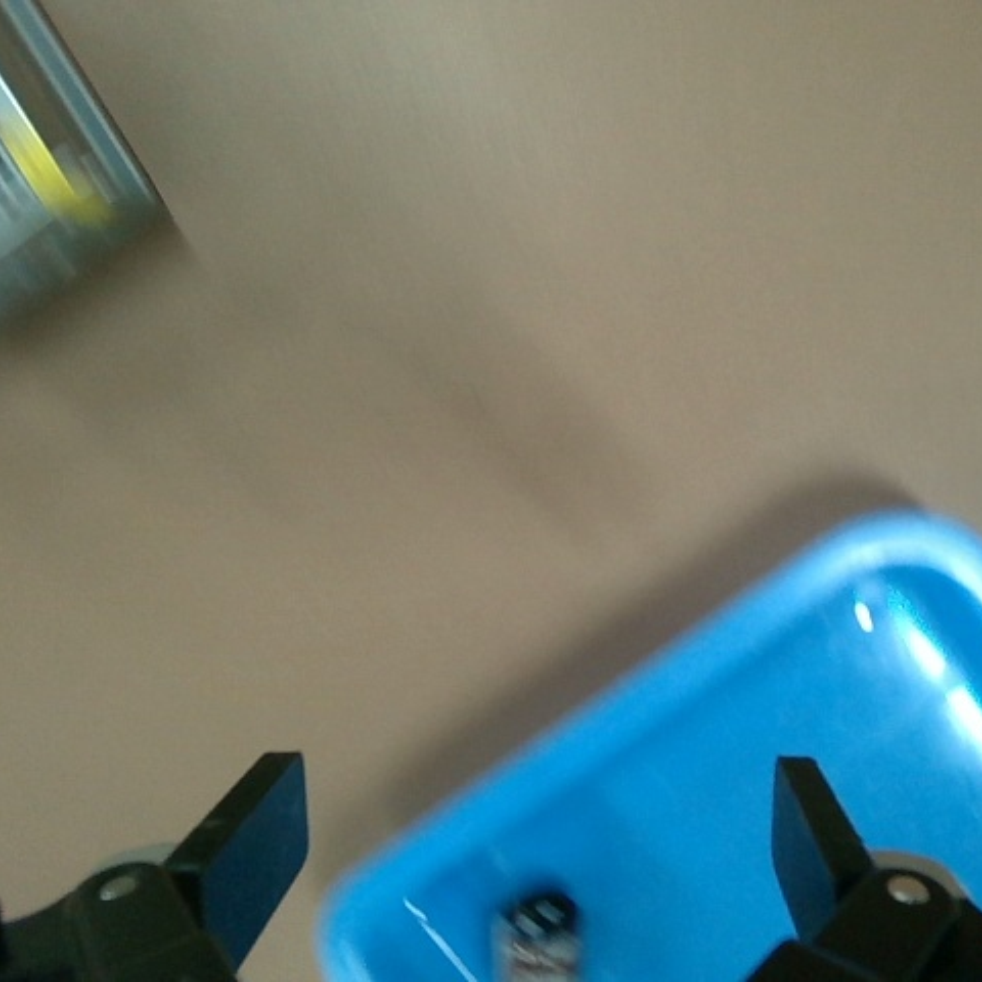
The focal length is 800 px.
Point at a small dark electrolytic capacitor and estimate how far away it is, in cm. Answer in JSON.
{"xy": [534, 935], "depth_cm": 27.1}
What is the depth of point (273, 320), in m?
0.269
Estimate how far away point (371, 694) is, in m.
0.287
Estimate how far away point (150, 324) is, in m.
0.272
